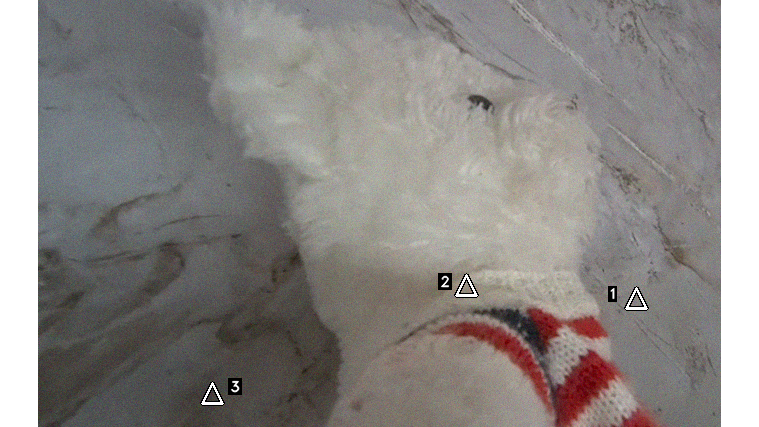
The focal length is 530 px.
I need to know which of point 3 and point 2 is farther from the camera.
Point 3
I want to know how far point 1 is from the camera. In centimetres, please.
About 29.9 centimeters
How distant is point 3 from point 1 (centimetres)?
About 23.3 centimeters
